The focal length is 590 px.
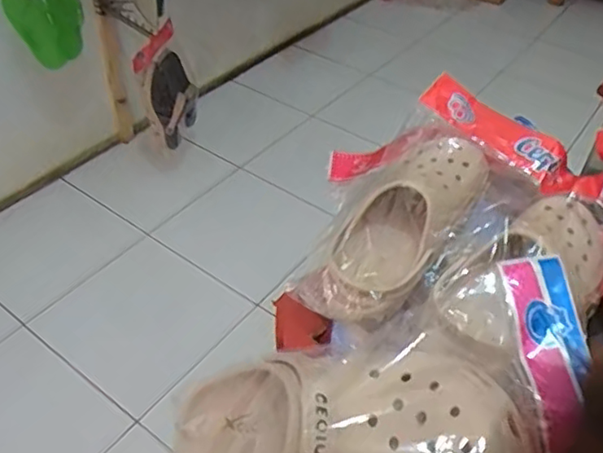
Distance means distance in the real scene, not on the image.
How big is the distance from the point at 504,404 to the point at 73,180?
1.742m

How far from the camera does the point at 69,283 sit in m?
1.804

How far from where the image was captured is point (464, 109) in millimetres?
686

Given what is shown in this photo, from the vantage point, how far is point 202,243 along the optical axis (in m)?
1.900

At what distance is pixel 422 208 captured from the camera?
0.544m

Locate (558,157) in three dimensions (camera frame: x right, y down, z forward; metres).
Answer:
(0.276, -0.074, 0.639)

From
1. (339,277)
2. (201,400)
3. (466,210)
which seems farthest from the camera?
(466,210)

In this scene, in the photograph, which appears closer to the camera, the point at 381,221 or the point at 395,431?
the point at 395,431

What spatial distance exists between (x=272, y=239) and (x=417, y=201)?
58.16 inches

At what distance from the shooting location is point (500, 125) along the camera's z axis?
26.26 inches

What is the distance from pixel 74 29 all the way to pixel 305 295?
1288 millimetres

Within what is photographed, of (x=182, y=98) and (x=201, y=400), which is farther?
(x=182, y=98)

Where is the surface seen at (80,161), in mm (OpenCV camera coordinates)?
(-751, -220, 1971)

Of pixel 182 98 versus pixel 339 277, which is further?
pixel 182 98

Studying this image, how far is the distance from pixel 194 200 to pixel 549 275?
5.202ft

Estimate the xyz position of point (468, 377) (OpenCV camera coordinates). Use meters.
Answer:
(0.097, 0.088, 0.349)

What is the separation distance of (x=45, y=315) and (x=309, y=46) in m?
1.630

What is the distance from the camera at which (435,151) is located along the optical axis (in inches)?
24.33

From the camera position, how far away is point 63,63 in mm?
1610

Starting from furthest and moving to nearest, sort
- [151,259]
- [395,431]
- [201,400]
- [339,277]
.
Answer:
[151,259] > [339,277] > [201,400] > [395,431]

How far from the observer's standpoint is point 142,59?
4.975 feet

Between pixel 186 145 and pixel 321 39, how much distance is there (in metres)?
1.036

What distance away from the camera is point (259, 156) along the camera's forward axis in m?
2.088
